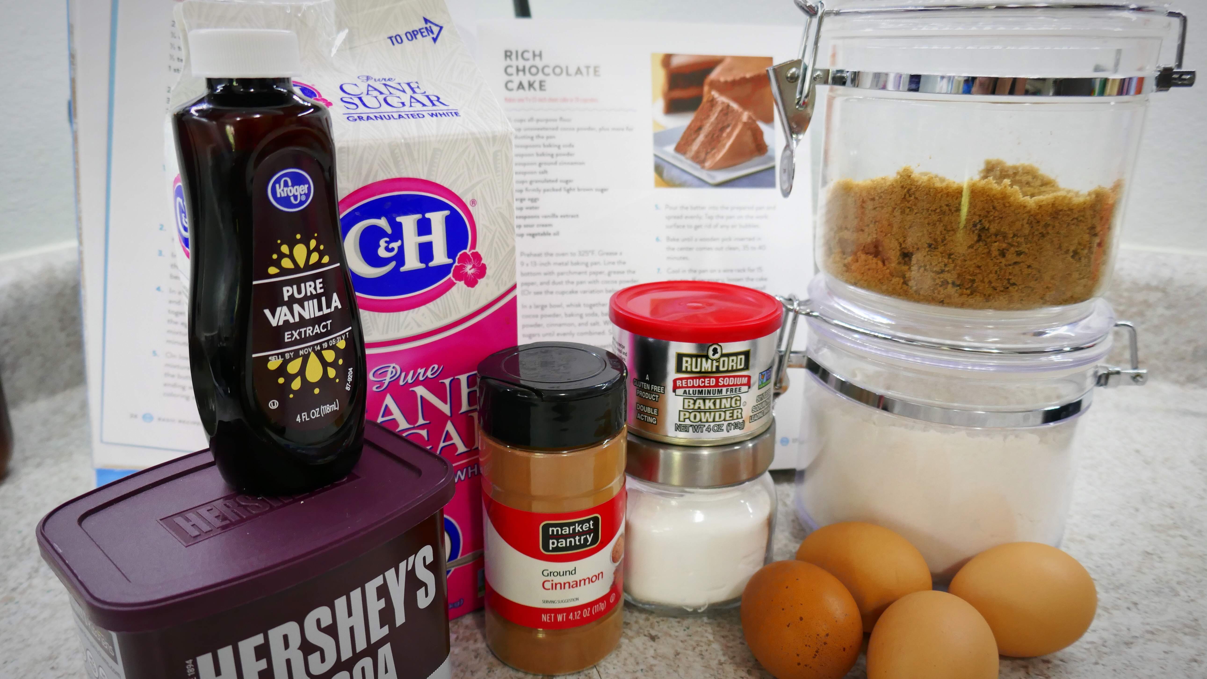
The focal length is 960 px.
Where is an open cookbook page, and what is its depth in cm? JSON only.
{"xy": [647, 168], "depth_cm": 47.5}
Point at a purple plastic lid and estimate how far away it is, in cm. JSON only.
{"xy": [229, 534], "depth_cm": 27.4}
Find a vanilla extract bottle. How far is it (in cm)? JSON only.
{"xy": [267, 271], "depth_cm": 27.3}
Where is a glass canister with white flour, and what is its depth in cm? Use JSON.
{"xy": [946, 425], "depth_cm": 36.6}
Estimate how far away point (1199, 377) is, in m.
0.576
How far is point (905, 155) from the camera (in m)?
0.371
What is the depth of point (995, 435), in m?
0.365
